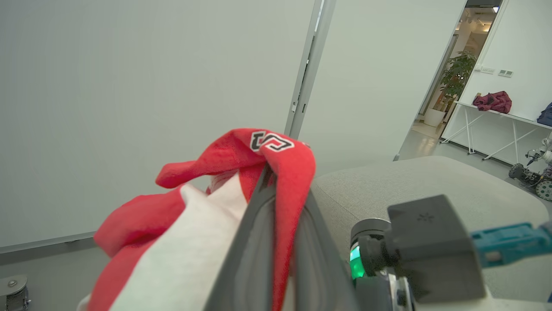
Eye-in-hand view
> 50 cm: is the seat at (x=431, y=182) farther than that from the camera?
yes
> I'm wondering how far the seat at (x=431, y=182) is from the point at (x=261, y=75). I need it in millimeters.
~675 mm
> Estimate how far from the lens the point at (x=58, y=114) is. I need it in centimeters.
The depth is 43.4 cm.
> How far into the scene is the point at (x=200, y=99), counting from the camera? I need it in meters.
Estimated at 0.591 m.
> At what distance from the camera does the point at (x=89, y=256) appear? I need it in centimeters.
Depth: 58.1 cm.
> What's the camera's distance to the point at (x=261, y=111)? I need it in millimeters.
I'd say 721 mm.
